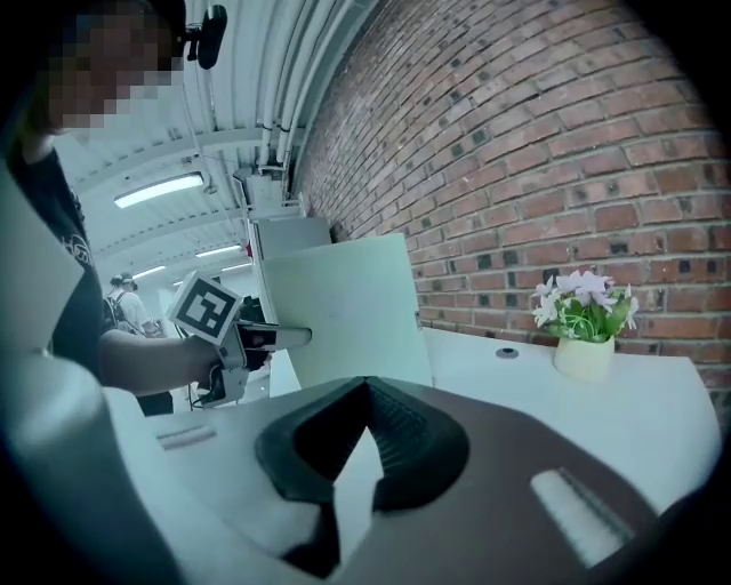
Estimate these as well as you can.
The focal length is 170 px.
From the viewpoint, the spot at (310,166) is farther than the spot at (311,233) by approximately 12.7 inches.
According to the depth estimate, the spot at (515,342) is 15.7 inches from the camera.
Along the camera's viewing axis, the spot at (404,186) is 24.8 inches out.
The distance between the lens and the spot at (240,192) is 80.4 inches.
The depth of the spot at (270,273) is 9.9 inches.
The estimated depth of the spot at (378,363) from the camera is 11.6 inches.
